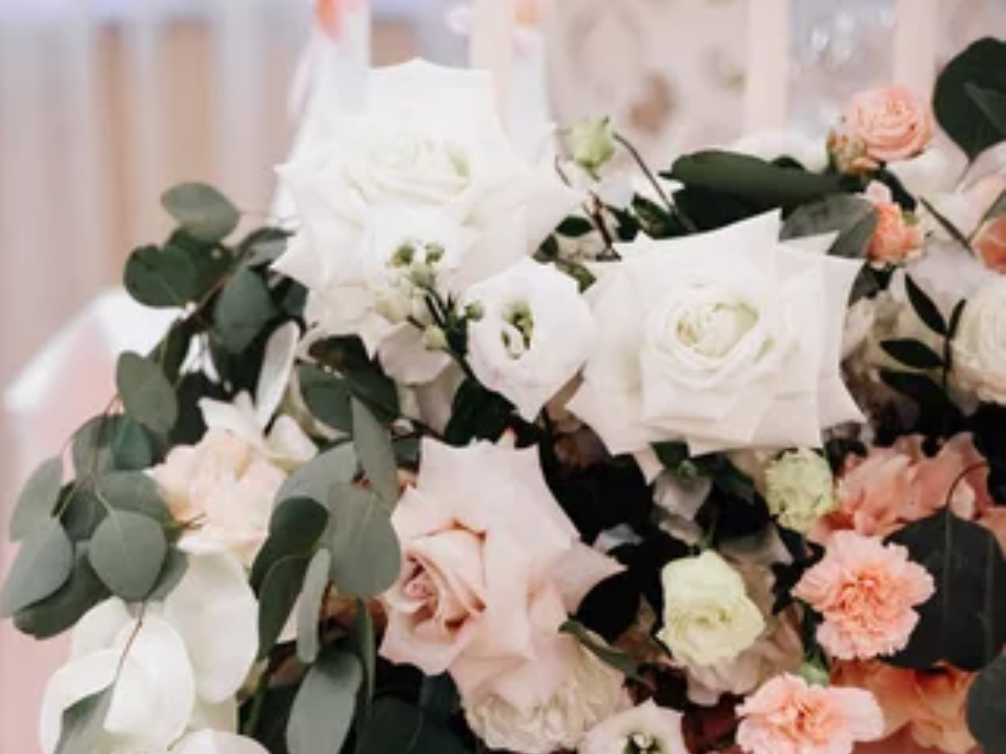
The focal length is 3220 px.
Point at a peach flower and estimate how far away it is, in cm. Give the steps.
Position in the image: (484, 563)
Edges: (458, 686), (509, 446)
Size in pixels = sqrt((509 - 458)^2 + (686 - 446)^2) = 245 px
True size: about 8.9 cm
Distance from the camera = focal length * true size / size in pixels = 3220 * 8.9 / 245 = 117.0 cm
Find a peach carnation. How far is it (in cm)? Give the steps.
Position in the image: (805, 727)
Edges: (739, 730), (881, 724)
Size in pixels = sqrt((881 - 739)^2 + (730 - 724)^2) = 142 px
True size: about 5.0 cm
Distance from the camera = focal length * true size / size in pixels = 3220 * 5.0 / 142 = 113.4 cm
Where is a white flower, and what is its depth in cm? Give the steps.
Position in the image: (414, 197)
Edges: (288, 276), (506, 134)
Size in pixels = sqrt((506 - 288)^2 + (276 - 134)^2) = 260 px
True size: about 9.8 cm
Distance from the camera = focal length * true size / size in pixels = 3220 * 9.8 / 260 = 121.4 cm
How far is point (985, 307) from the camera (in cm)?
119.4
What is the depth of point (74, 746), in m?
1.202
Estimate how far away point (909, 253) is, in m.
1.216
